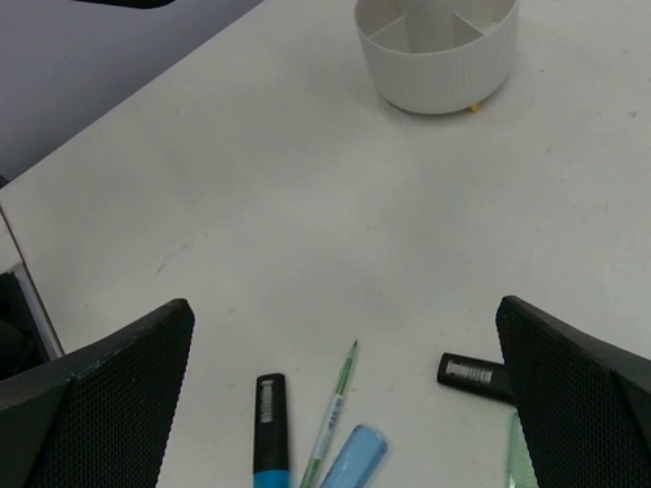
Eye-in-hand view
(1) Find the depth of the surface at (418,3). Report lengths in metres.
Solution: 0.434 m.
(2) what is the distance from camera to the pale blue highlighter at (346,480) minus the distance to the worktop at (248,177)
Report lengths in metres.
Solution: -0.182 m.
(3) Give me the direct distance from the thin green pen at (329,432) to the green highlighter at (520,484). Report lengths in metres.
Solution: 0.137 m.
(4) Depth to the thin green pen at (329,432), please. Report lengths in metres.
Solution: 0.387 m.
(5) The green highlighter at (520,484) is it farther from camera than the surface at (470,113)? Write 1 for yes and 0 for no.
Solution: 0
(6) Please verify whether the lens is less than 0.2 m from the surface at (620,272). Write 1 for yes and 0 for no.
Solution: 0
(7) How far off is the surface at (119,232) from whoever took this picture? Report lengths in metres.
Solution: 0.552 m.
